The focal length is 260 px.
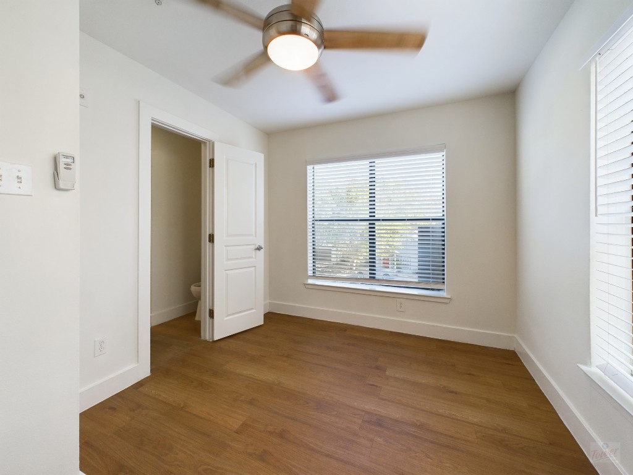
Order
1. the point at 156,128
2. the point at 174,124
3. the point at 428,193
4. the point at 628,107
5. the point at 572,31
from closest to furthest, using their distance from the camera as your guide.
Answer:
the point at 628,107
the point at 572,31
the point at 174,124
the point at 428,193
the point at 156,128

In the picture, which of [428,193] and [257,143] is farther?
[257,143]

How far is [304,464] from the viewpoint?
132cm

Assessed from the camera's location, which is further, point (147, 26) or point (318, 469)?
point (147, 26)

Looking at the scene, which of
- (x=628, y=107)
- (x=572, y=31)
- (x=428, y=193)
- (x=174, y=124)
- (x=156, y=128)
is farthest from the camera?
(x=156, y=128)

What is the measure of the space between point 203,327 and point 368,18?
306 centimetres

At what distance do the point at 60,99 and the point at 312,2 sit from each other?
125 centimetres

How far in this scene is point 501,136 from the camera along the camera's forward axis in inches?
101

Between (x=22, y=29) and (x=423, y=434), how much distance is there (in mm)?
2712

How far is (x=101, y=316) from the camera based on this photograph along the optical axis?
1.86 meters

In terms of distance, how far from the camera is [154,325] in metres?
3.23

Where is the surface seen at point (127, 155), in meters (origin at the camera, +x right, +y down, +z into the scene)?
(-1.48, -0.64, 2.01)

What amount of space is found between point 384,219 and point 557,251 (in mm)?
1633

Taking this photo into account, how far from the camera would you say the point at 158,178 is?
341cm

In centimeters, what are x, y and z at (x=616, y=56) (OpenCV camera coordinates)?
(142, -86, 122)

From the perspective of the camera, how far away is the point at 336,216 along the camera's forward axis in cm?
340

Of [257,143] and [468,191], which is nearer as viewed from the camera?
[468,191]

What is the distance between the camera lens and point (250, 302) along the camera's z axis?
3.10 meters

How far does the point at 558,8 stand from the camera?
1569 millimetres

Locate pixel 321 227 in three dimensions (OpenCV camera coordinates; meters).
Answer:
(0.07, -0.13, 3.51)

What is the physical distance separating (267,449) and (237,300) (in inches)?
67.9

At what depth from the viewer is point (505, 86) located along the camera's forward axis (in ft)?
7.96

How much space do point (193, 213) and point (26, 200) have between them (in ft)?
9.73
